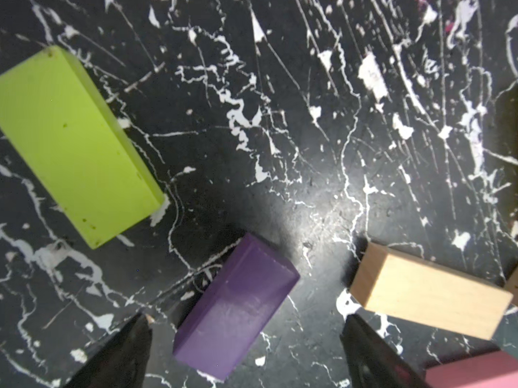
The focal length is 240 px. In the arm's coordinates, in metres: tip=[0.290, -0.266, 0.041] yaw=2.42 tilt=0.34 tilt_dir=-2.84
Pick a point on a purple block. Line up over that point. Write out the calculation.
Purple block: at (237, 306)
Spot straight below the gripper: (246, 307)
Gap right in the picture ≈ -0.005 m
Gap up in the picture ≈ 0.001 m
Picture right, in the arm's axes = (cos(yaw), sin(yaw)) = (cos(2.42), sin(2.42)) = (-0.751, 0.661)
Picture up, in the arm's axes = (-sin(yaw), cos(yaw)) = (-0.661, -0.751)
Move = gap right × picture right + gap up × picture up = -0.005 × (-0.751, 0.661) + 0.001 × (-0.661, -0.751) = (0.003, -0.004) m
Goal = tip + move = (0.290, -0.266) + (0.003, -0.004) = (0.293, -0.270) m
Length of the move = √(0.003² + (-0.004)²) = 0.005 m
Lined up to begin with (within 0.02 m)? 0.005 < 0.02, so yes
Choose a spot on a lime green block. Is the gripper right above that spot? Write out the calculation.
Lime green block: at (69, 145)
Spot straight below the gripper: (246, 307)
Gap right in the picture ≈ -0.062 m
Gap up in the picture ≈ 0.066 m
Picture right, in the arm's axes = (cos(yaw), sin(yaw)) = (cos(2.42), sin(2.42)) = (-0.751, 0.661)
Picture up, in the arm's axes = (-sin(yaw), cos(yaw)) = (-0.661, -0.751)
Move = gap right × picture right + gap up × picture up = -0.062 × (-0.751, 0.661) + 0.066 × (-0.661, -0.751) = (0.003, -0.091) m
Goal = tip + move = (0.290, -0.266) + (0.003, -0.091) = (0.293, -0.357) m
Length of the move = √(0.003² + (-0.091)²) = 0.091 m
Lined up (within 0.02 m)? 0.091 ≥ 0.02, so no
